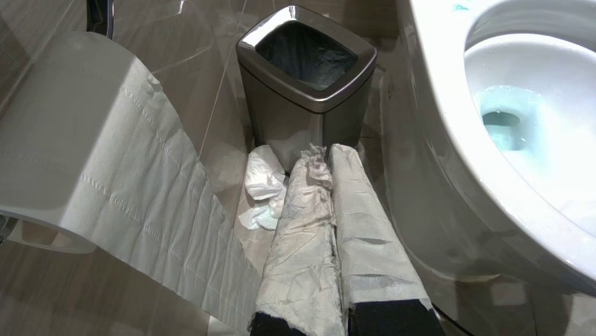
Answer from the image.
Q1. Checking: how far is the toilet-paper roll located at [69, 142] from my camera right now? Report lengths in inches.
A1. 7.0

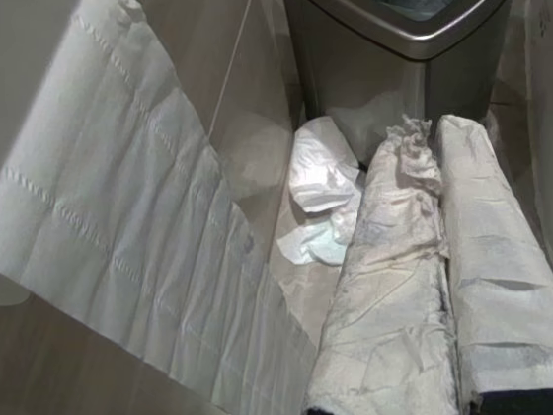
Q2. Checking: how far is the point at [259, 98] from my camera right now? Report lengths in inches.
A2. 28.6

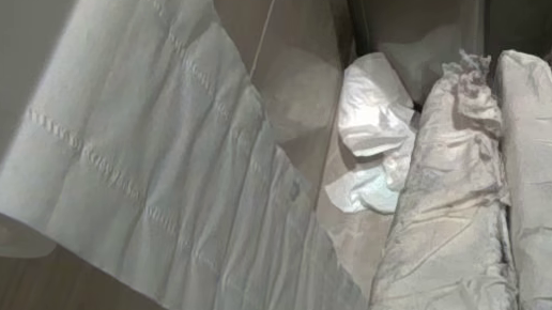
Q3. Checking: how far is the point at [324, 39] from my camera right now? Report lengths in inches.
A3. 31.3

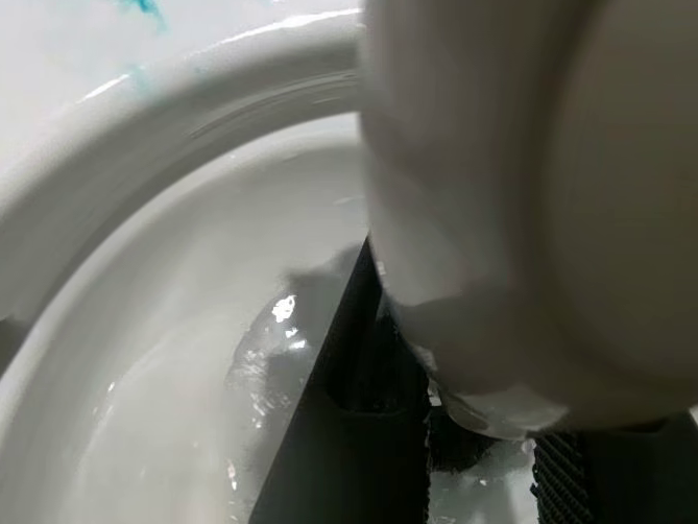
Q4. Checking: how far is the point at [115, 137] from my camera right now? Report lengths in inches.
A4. 7.2

